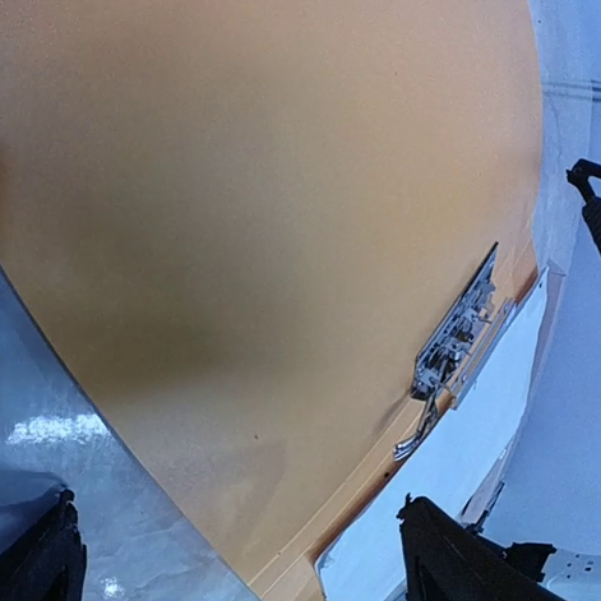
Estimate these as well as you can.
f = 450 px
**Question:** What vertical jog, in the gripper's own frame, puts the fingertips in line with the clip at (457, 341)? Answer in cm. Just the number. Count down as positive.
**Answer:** 2.8

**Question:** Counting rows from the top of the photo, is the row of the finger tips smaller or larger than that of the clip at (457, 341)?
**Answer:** Larger.

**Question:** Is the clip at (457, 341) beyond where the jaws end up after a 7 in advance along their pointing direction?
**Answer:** No.

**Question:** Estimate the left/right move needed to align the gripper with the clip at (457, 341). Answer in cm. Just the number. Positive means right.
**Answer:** 11.8

